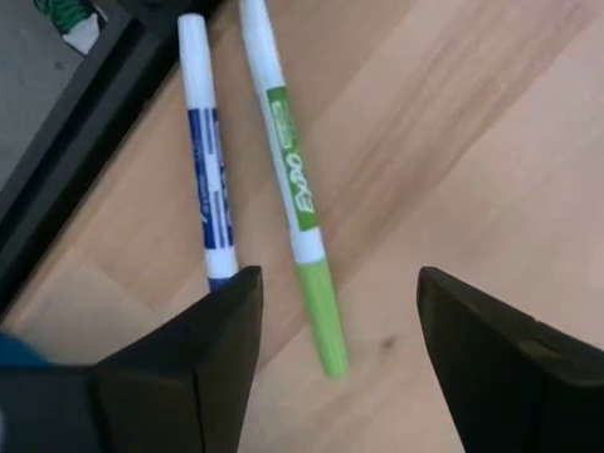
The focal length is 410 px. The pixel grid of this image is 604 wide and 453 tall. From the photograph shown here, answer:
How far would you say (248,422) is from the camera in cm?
17.1

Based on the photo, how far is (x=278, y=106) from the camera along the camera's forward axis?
0.139 m

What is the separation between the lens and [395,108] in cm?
14.2

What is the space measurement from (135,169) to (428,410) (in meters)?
0.148

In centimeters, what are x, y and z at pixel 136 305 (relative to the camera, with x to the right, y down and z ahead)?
(-6.7, 3.2, 16.5)

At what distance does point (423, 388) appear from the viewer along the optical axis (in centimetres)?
16.1

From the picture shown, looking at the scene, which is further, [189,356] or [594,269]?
[594,269]

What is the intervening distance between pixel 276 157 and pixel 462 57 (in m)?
0.071

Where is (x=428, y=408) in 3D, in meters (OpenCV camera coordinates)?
(0.050, 0.072, 0.163)

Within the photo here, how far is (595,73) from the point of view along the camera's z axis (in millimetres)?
134

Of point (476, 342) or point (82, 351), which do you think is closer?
point (476, 342)

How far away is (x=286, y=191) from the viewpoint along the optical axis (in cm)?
14.4

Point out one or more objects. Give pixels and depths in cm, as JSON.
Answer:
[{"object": "green marker", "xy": [293, 195], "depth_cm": 14.4}, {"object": "blue marker", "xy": [206, 176], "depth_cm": 14.4}, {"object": "black frame rail", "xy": [47, 189], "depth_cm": 15.3}]

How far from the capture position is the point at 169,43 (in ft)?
0.463

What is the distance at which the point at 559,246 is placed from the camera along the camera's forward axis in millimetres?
146

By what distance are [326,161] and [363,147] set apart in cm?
1.4

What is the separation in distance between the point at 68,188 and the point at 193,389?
0.405 ft
